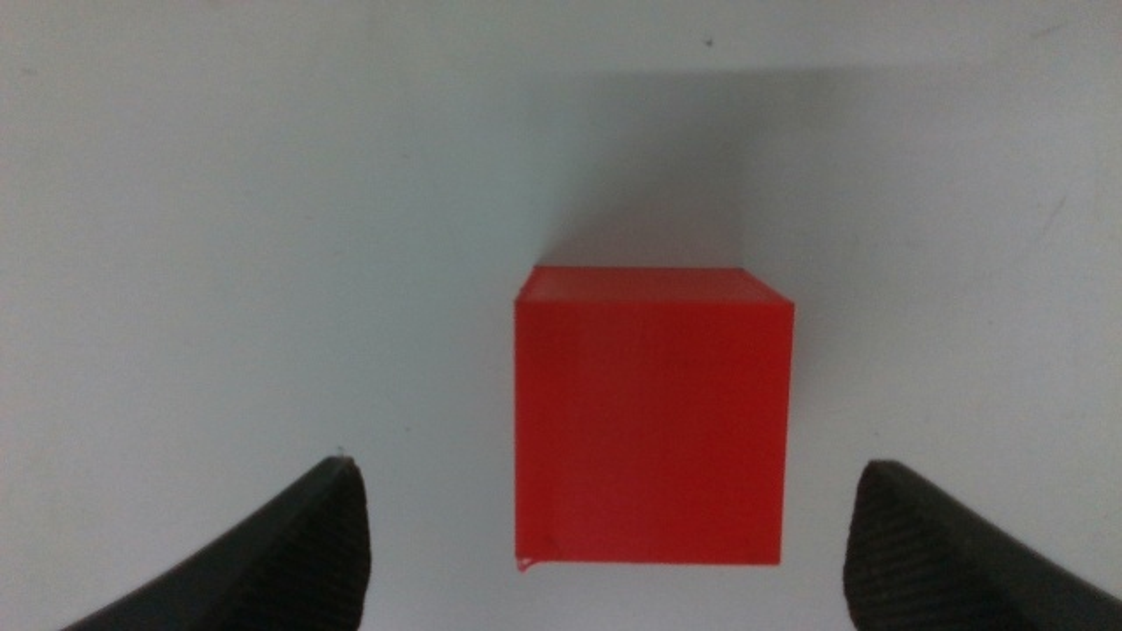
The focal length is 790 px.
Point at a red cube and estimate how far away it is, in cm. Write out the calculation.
Position in the image: (649, 418)
Opposite edges: (516, 418), (788, 418)
Size in pixels = 788 − 516 = 272 px
Real size ≈ 5.0 cm
Distance from the camera = focal length × real size / size in pixels = 790 × 5.0 / 272 = 14.5 cm
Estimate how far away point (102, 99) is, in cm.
18.5
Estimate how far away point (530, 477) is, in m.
0.15
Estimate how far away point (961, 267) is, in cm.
18.9
